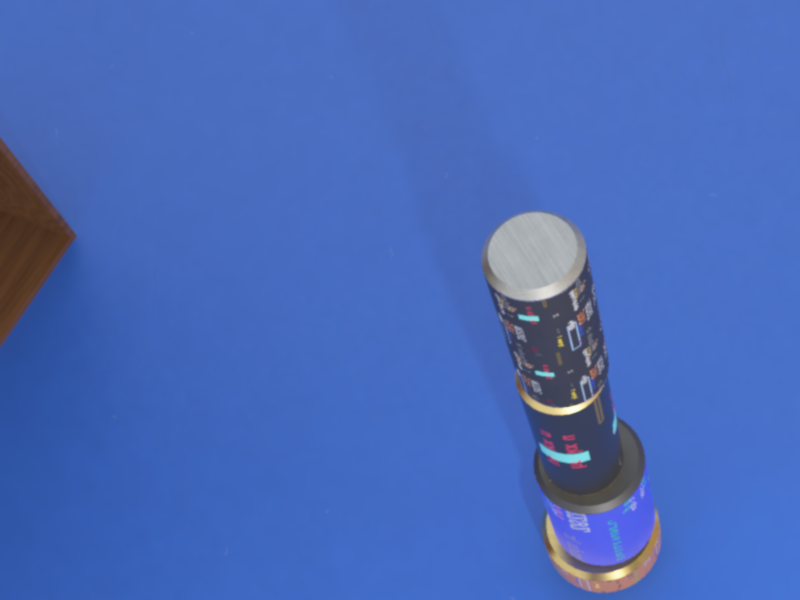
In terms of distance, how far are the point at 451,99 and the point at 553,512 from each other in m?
0.47

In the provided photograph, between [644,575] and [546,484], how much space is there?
15.0 centimetres

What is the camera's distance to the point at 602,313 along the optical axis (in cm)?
114.9

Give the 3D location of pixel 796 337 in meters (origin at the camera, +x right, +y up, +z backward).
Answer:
(0.309, -0.029, -1.102)

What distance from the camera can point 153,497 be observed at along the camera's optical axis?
1.16 m

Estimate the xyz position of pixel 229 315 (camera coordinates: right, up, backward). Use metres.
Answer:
(-0.148, -0.013, -1.227)

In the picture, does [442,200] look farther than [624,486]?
Yes

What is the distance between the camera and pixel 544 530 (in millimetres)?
1034

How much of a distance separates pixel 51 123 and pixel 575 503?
0.72 m

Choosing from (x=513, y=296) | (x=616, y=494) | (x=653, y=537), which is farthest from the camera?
(x=653, y=537)

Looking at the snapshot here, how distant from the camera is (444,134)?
1.27 metres

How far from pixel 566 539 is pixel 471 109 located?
45.2cm

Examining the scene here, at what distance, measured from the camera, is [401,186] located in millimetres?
1255

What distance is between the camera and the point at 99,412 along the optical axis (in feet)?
3.96

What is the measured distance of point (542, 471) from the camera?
3.073 feet

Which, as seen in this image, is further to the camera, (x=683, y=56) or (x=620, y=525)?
(x=683, y=56)

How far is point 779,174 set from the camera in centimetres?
117.7
